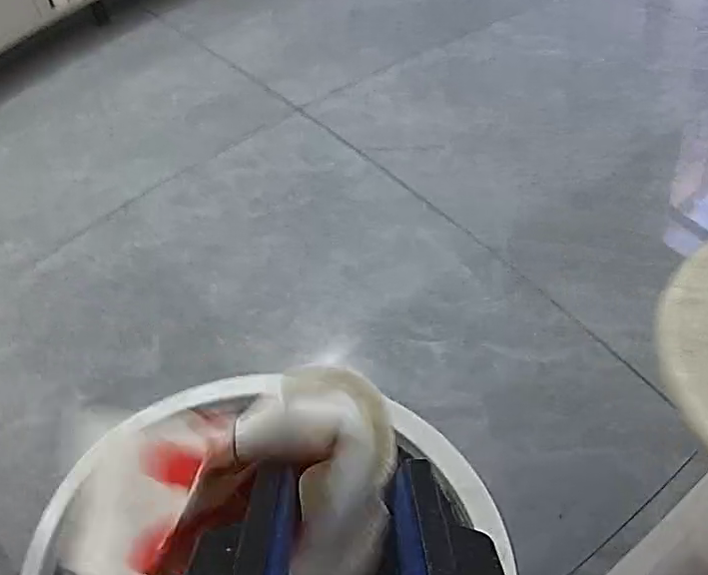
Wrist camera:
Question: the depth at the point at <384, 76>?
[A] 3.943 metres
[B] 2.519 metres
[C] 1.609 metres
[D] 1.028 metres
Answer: [D]

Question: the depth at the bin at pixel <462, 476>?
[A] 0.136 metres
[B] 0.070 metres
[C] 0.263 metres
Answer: [C]

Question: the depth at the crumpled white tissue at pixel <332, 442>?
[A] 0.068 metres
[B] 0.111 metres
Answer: [B]

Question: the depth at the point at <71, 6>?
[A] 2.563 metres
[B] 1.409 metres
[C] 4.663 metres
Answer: [B]

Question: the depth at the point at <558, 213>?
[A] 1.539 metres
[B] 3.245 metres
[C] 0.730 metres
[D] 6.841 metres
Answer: [C]

